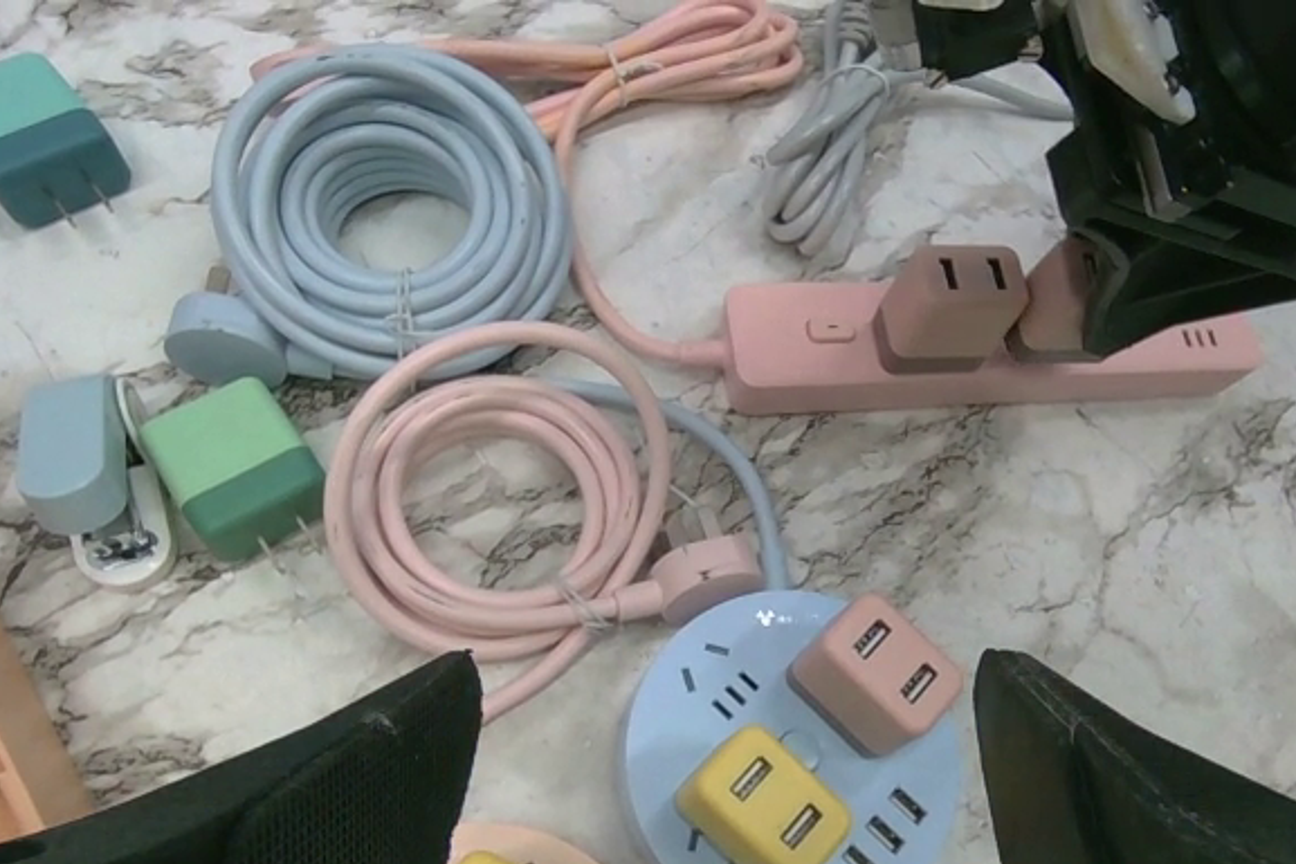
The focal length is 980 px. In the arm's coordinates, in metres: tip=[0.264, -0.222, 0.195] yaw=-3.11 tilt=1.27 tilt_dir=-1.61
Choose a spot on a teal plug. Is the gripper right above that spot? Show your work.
Teal plug: pixel (34, 144)
Spot straight below the gripper: (630, 803)
Offset right in the picture ~ -0.209 m
Offset up in the picture ~ 0.208 m
Picture right, in the arm's axes = (cos(yaw), sin(yaw)) = (cos(-3.11), sin(-3.11)) = (-1.000, -0.032)
Picture up, in the arm's axes = (-sin(yaw), cos(yaw)) = (0.032, -1.000)
Move = offset right * picture right + offset up * picture up = -0.209 * (-1.000, -0.032) + 0.208 * (0.032, -1.000) = (0.216, -0.201) m
New position = tip + move = (0.264, -0.222) + (0.216, -0.201) = (0.480, -0.423) m
Length of the move = sqrt(0.216**2 + (-0.201)**2) = 0.295 m
Lined up (within 0.02 m)? 0.295 >= 0.02, so no
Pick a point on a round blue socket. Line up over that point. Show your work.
Round blue socket: pixel (715, 690)
Spot straight below the gripper: (630, 803)
Offset right in the picture ~ 0.024 m
Offset up in the picture ~ 0.036 m
Picture right, in the arm's axes = (cos(yaw), sin(yaw)) = (cos(-3.11), sin(-3.11)) = (-1.000, -0.032)
Picture up, in the arm's axes = (-sin(yaw), cos(yaw)) = (0.032, -1.000)
Move = offset right * picture right + offset up * picture up = 0.024 * (-1.000, -0.032) + 0.036 * (0.032, -1.000) = (-0.023, -0.037) m
New position = tip + move = (0.264, -0.222) + (-0.023, -0.037) = (0.241, -0.259) m
Length of the move = sqrt((-0.023)**2 + (-0.037)**2) = 0.044 m
Already lined up (within 0.02 m)? 0.044 >= 0.02, so no
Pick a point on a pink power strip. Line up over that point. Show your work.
Pink power strip: pixel (809, 369)
Spot straight below the gripper: (630, 803)
Offset right in the picture ~ 0.057 m
Offset up in the picture ~ 0.156 m
Picture right, in the arm's axes = (cos(yaw), sin(yaw)) = (cos(-3.11), sin(-3.11)) = (-1.000, -0.032)
Picture up, in the arm's axes = (-sin(yaw), cos(yaw)) = (0.032, -1.000)
Move = offset right * picture right + offset up * picture up = 0.057 * (-1.000, -0.032) + 0.156 * (0.032, -1.000) = (-0.052, -0.158) m
New position = tip + move = (0.264, -0.222) + (-0.052, -0.158) = (0.212, -0.380) m
Length of the move = sqrt((-0.052)**2 + (-0.158)**2) = 0.166 m
Already lined up (within 0.02 m)? 0.166 >= 0.02, so no
